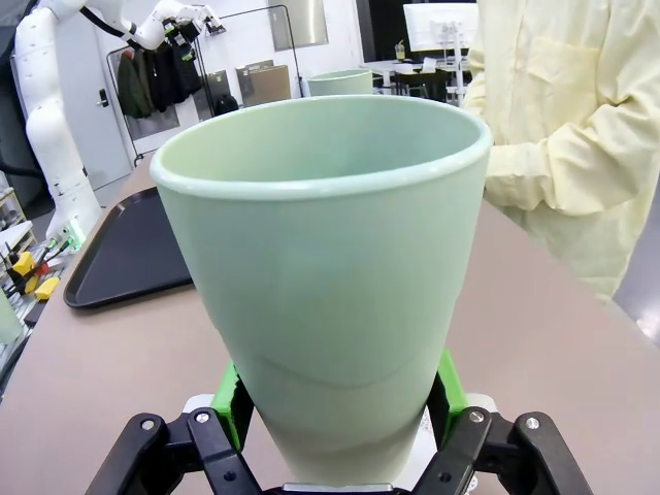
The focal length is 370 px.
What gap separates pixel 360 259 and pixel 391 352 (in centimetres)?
2.8

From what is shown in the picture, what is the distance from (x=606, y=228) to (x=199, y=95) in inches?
152.23

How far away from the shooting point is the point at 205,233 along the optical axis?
0.06 m

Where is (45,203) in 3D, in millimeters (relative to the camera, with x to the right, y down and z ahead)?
(-3541, -676, 3651)

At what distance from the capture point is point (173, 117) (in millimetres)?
3530

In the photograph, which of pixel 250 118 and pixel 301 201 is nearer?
pixel 301 201

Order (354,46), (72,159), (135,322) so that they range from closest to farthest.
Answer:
(135,322) < (72,159) < (354,46)

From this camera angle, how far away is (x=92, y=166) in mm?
3549

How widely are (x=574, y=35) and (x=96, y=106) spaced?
420.8 cm

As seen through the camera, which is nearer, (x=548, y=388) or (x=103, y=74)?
(x=548, y=388)

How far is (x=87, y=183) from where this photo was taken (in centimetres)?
79.2

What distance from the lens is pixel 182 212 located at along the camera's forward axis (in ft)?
0.21

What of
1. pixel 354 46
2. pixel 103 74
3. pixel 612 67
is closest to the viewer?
pixel 612 67

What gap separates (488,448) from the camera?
0.281 feet

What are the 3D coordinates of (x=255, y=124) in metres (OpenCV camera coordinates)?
(-0.023, -0.041, 0.108)

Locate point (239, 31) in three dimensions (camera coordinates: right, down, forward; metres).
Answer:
(-0.986, -2.434, 3.431)

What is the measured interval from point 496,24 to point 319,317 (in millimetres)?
722

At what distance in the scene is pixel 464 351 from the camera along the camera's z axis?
0.25 m

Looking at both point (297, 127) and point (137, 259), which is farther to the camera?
point (137, 259)

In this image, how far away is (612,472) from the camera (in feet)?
0.49

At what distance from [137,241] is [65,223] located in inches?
19.01

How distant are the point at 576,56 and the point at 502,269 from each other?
0.39 metres

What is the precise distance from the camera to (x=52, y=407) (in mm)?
250
